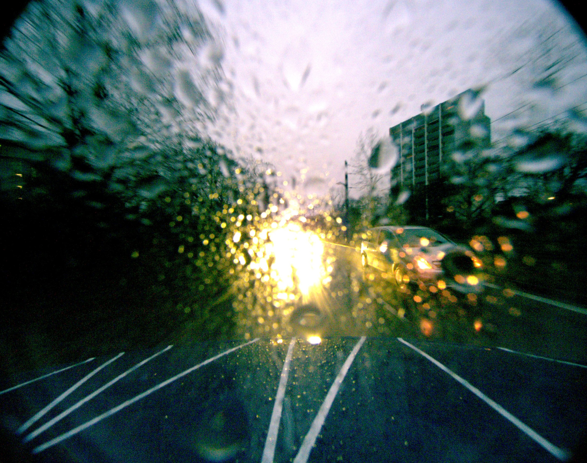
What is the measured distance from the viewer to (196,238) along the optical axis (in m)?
13.1

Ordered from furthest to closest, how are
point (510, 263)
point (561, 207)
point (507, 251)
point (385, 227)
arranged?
1. point (385, 227)
2. point (561, 207)
3. point (507, 251)
4. point (510, 263)

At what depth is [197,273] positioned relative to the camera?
726cm

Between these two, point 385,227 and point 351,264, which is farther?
point 385,227

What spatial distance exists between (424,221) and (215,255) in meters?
45.8

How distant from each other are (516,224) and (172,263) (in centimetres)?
3562

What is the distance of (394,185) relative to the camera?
262ft

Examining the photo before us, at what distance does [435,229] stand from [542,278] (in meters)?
36.2

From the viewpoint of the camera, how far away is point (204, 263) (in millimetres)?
8902

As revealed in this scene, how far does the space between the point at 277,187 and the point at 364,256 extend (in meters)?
31.1

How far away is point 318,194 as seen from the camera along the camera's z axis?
1388 inches

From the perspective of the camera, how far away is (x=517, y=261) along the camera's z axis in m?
8.71

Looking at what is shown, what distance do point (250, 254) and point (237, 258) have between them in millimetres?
1670

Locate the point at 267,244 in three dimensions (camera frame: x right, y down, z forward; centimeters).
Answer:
(-310, 124, 2365)

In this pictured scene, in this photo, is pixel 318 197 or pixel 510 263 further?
pixel 318 197

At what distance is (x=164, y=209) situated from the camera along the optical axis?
44.9 feet

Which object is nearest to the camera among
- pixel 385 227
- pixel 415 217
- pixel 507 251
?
pixel 507 251

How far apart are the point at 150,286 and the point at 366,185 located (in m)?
14.8

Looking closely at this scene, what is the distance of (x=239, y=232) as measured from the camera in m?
24.0

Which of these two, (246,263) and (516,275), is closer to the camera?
(516,275)

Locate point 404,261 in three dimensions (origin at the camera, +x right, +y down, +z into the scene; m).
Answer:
(2.92, 0.74, 5.49)

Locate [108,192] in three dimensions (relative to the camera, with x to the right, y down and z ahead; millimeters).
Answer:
(-7607, -1670, 8401)

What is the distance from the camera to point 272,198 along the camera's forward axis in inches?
1379
